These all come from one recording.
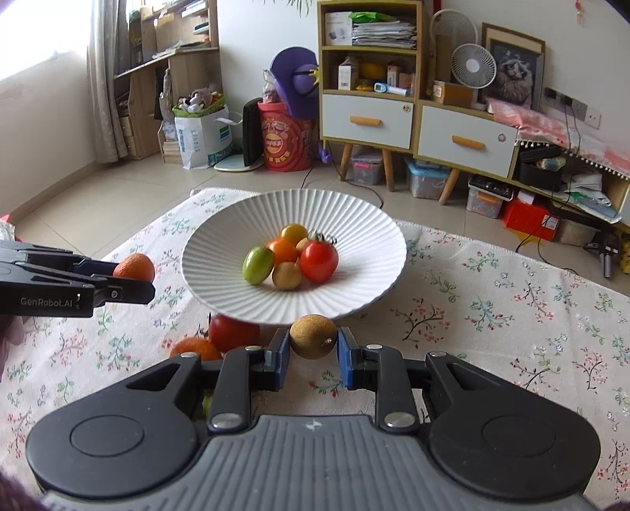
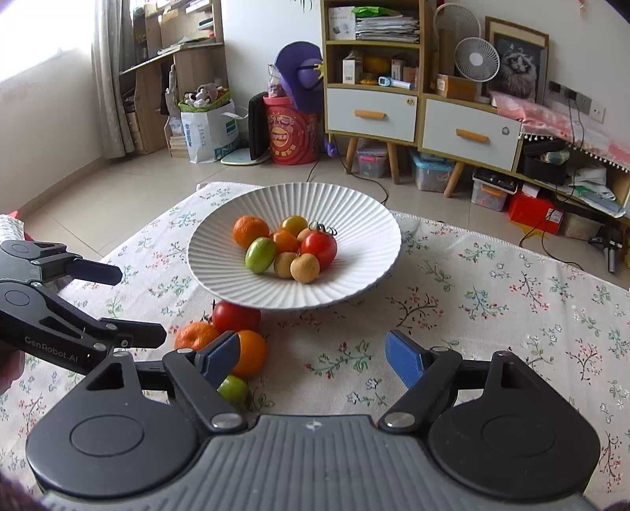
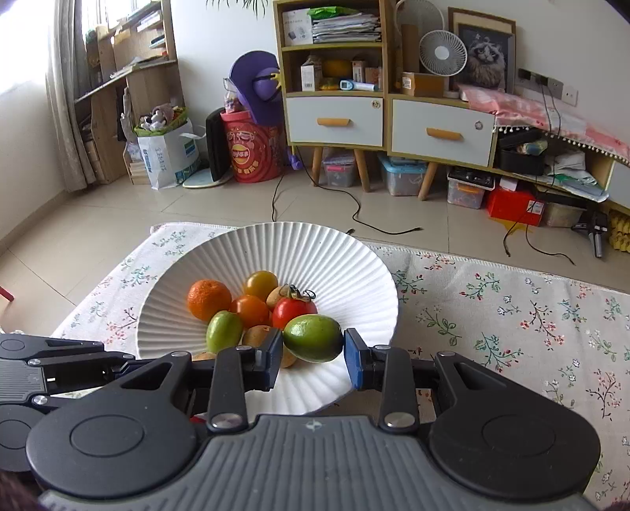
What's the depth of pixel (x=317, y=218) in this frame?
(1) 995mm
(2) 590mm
(1)
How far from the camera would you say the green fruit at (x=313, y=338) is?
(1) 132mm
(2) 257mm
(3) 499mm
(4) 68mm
(1)
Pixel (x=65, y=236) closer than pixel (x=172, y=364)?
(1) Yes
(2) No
(2)
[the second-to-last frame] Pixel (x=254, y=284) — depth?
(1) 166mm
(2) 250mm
(2)
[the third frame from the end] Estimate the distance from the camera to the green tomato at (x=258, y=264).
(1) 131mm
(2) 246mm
(2)
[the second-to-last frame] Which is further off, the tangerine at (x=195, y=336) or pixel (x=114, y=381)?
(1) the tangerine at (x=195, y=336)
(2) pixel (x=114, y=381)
(1)
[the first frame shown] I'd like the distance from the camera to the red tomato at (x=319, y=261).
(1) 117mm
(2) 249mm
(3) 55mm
(2)
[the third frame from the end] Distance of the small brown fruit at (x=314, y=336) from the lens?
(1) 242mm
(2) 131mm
(2)
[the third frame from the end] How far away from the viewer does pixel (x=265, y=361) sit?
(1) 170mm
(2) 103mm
(2)
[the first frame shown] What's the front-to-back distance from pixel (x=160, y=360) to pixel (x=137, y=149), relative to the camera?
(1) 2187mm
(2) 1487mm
(2)
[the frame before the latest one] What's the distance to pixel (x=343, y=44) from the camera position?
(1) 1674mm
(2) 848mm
(2)
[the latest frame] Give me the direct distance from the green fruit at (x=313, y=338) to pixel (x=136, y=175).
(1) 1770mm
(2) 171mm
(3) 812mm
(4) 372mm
(1)
